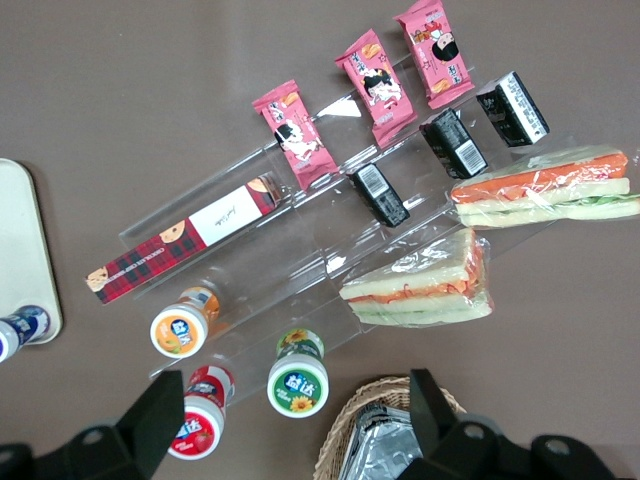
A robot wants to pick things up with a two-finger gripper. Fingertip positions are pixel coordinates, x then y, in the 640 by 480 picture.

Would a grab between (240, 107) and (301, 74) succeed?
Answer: No

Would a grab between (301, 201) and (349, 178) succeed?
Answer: No

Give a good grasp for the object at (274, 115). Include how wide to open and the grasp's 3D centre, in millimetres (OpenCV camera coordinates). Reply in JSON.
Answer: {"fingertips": [[274, 151], [322, 125]], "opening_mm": 69, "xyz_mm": [-33, -129, 485]}

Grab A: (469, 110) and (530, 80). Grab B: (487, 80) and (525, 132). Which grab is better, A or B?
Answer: A

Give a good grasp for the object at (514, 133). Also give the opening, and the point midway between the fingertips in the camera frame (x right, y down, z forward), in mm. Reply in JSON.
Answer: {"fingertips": [[483, 138], [536, 89]], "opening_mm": 77, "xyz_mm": [203, -138, 418]}

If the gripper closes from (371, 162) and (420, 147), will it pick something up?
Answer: No

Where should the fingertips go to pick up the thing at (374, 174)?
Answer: [[356, 208], [395, 180]]

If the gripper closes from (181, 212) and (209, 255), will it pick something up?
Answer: Yes

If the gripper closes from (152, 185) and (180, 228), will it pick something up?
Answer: No

